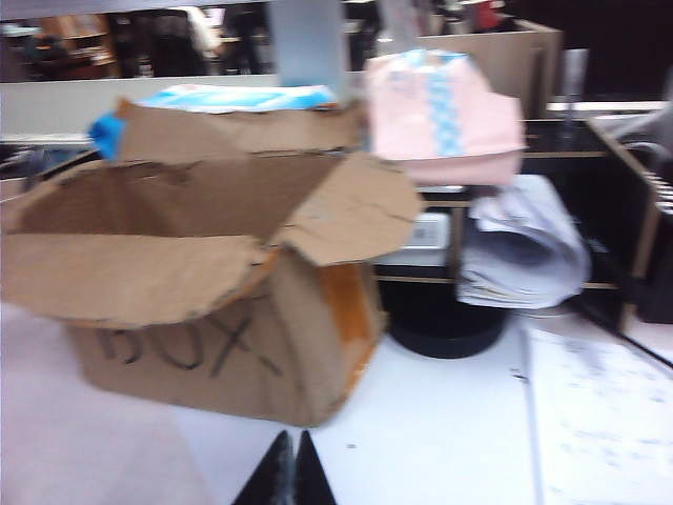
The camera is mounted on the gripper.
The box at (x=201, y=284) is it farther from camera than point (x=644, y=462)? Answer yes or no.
No

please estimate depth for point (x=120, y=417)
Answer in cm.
Approximately 32.4 centimeters

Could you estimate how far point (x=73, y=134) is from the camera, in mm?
Approximately 659 millimeters

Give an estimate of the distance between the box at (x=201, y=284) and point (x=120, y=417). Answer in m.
Approximately 0.173 meters

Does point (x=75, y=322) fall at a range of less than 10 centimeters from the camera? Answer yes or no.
No

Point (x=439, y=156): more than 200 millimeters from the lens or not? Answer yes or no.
Yes

